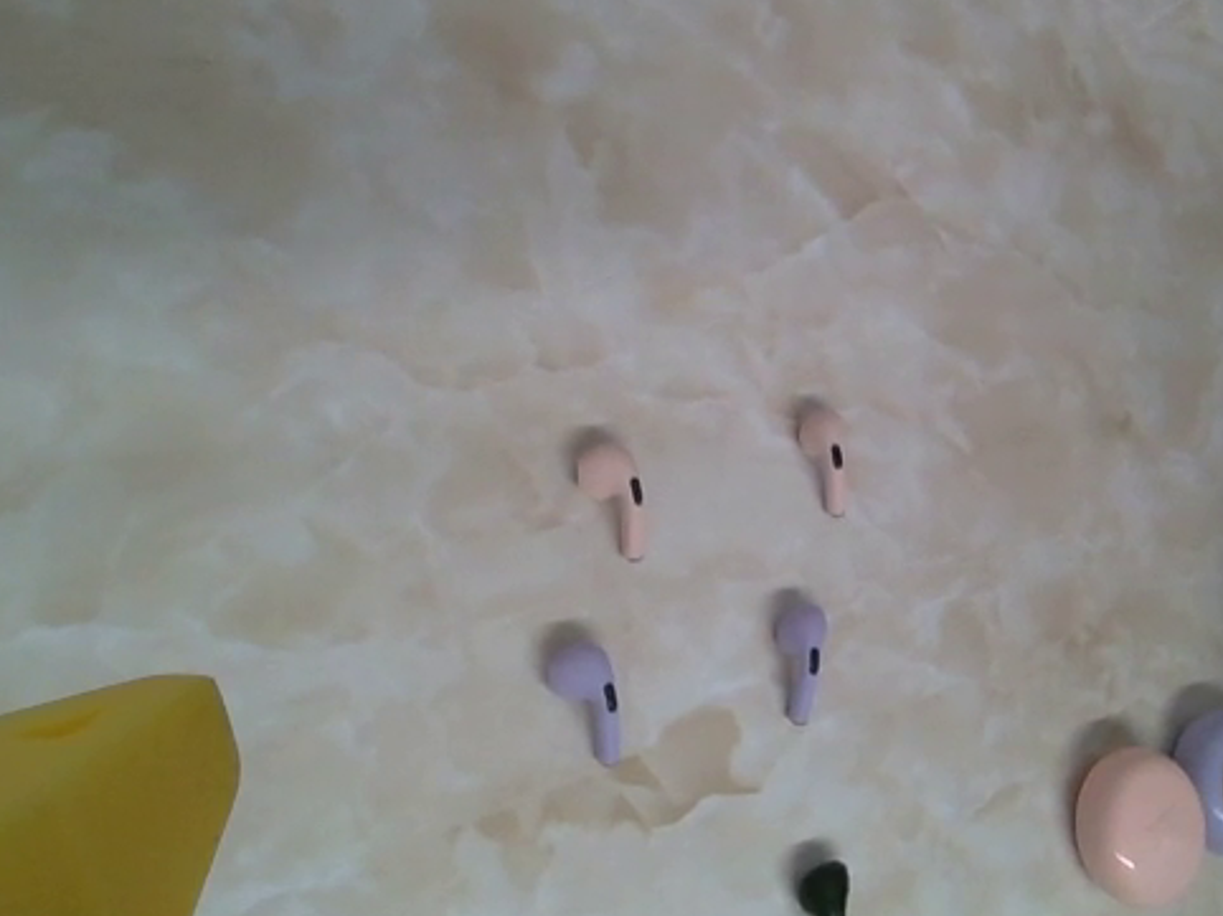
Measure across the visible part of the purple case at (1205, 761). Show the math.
Actual span ≈ 4.4 cm
Edge pixels: (1204, 714), (1207, 846)
Span in pixels = √((1207 − 1204)² + (846 − 714)²) = 132 px
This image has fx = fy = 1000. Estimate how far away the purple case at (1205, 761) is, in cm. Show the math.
Depth = focal length × actual span / span in pixels = 1000 × 4.4 / 132 = 33.3 cm
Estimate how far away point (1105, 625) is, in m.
0.360
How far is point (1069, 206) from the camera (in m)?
0.402
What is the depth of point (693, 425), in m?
0.299
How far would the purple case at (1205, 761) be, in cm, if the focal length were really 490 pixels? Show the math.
Depth = focal length × actual span / span in pixels = 490 × 4.4 / 132 = 16.3 cm
